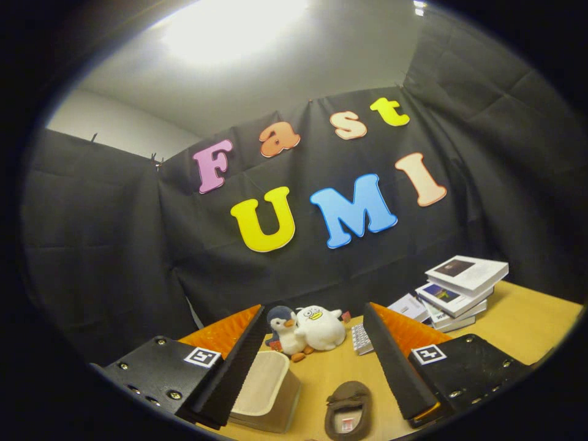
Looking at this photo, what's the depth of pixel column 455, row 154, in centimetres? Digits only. 71.6
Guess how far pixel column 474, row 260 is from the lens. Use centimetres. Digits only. 43.9
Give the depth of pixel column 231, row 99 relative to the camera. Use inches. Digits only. 79.2
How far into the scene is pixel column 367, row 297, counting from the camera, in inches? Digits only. 31.9
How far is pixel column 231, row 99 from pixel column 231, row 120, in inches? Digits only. 16.6
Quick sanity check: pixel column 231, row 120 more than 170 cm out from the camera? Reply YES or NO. YES
